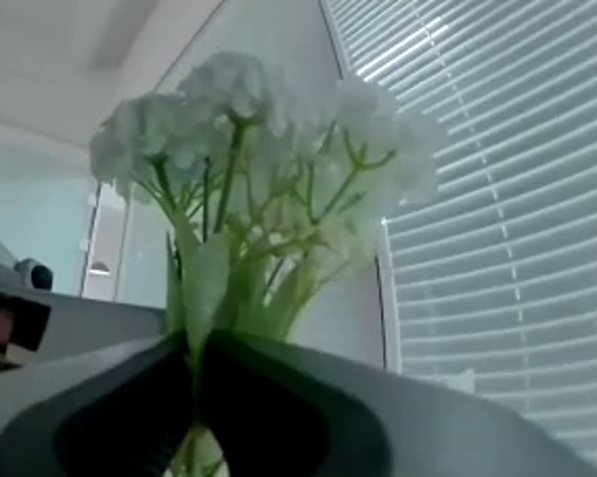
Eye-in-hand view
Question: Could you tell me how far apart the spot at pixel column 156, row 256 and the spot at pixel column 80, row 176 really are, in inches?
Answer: 62.0 inches

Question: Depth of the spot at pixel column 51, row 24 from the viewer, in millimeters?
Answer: 1611 millimeters

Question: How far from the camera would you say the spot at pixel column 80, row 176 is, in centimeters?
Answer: 198.1 centimeters

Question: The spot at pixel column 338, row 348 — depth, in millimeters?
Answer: 478 millimeters

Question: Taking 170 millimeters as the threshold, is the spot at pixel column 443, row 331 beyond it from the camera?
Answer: yes

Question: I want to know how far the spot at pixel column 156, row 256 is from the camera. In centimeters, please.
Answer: 102.3 centimeters

